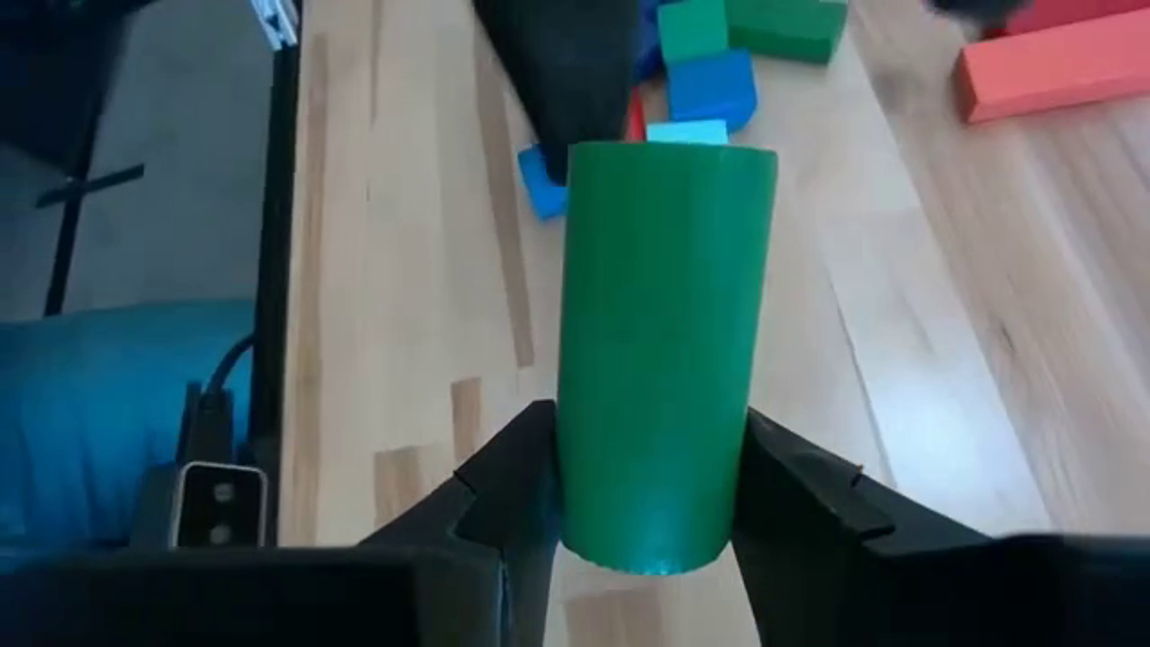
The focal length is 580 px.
### How wide is the green cylinder block, for grasping purposes? Use cm.
2.9 centimeters

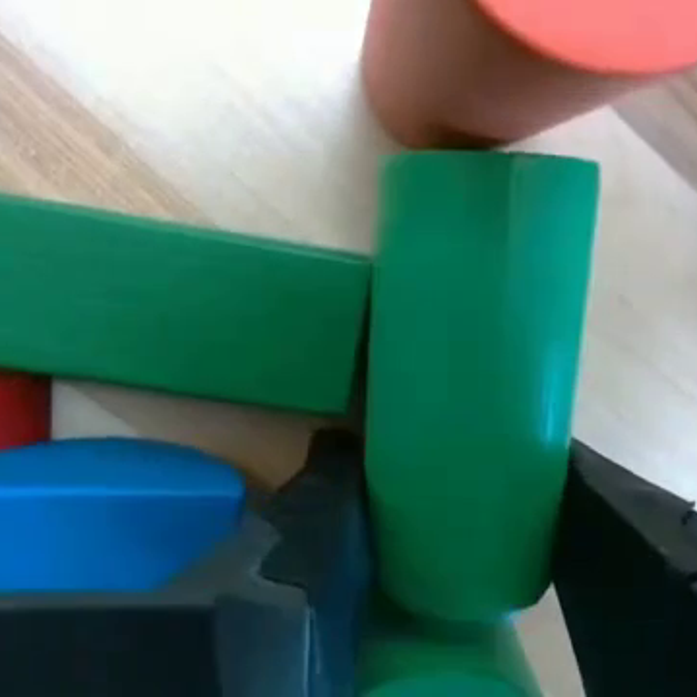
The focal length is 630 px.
### How wide is the green block, for grasping purposes? Use cm.
2.8 centimeters

